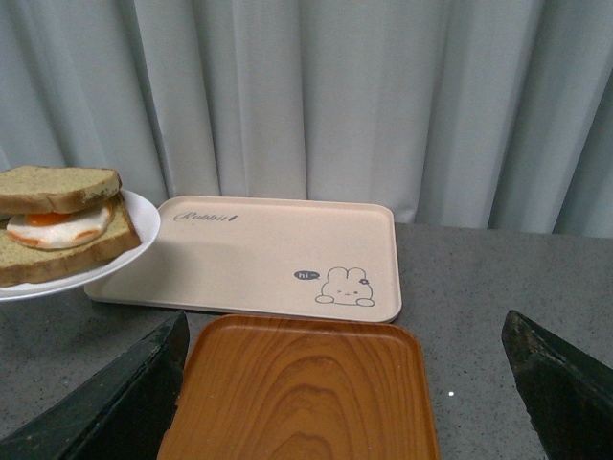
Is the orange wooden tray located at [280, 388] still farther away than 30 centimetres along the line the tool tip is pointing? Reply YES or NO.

NO.

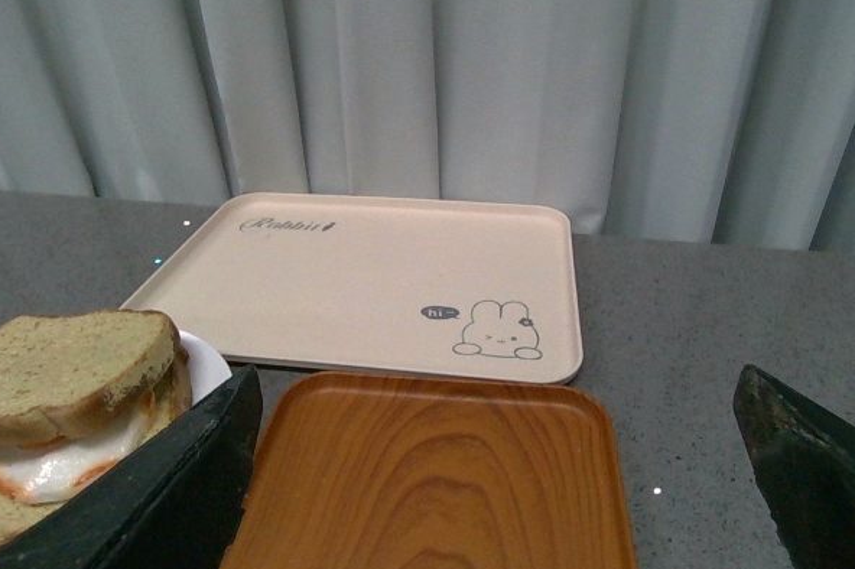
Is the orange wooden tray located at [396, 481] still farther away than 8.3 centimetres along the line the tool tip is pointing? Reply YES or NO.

YES.

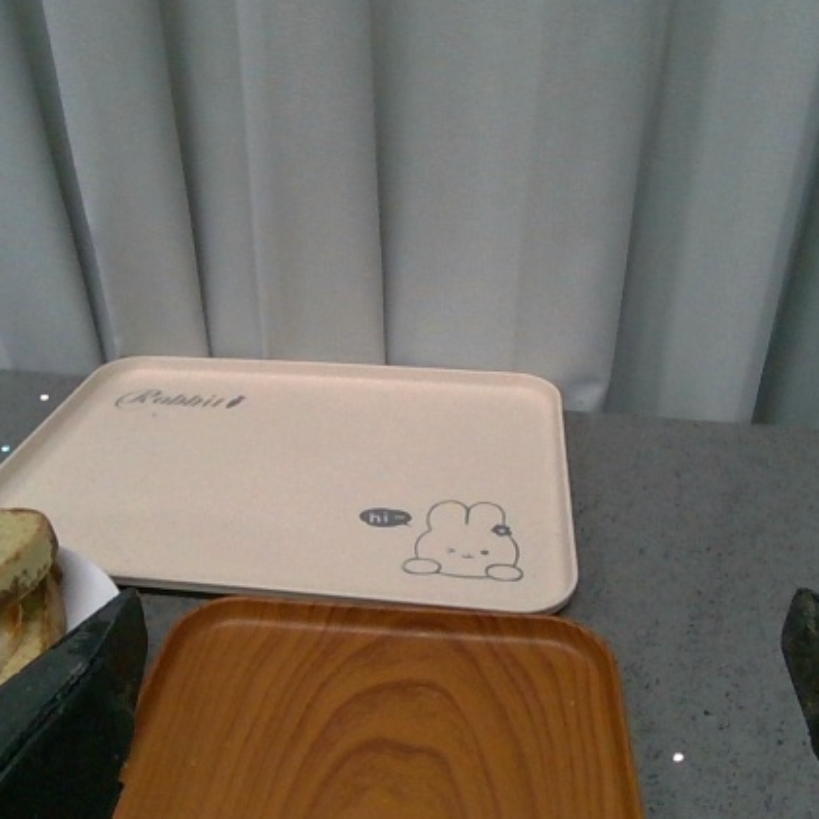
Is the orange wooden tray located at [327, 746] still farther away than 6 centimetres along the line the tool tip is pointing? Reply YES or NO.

YES.

